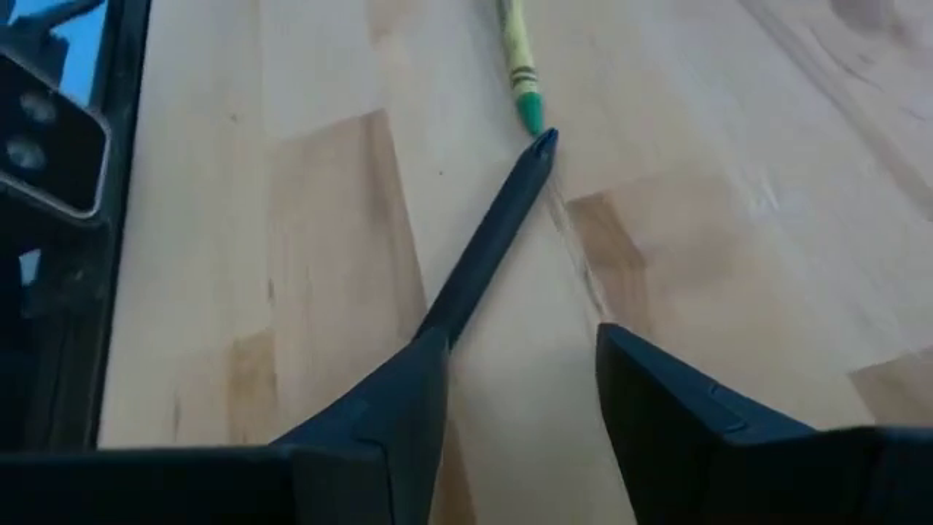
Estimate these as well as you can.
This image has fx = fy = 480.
Input: For this frame, decide whether the end effector is aligned with the green crayon located at <518, 66> to within 2.6 centimetres.
Output: No.
Input: Would you say the end effector should go up or down, in its camera view, to point directly at the thin black pen located at <489, 248>?
Output: Up.
Input: From the camera, how far is the green crayon located at <518, 66>? A rough figure will do. Don't use digits.
Output: Fifteen centimetres.
Input: What depth does the camera see the thin black pen located at <489, 248> at? A rough figure will do. Don't use digits.
Output: Thirteen centimetres.
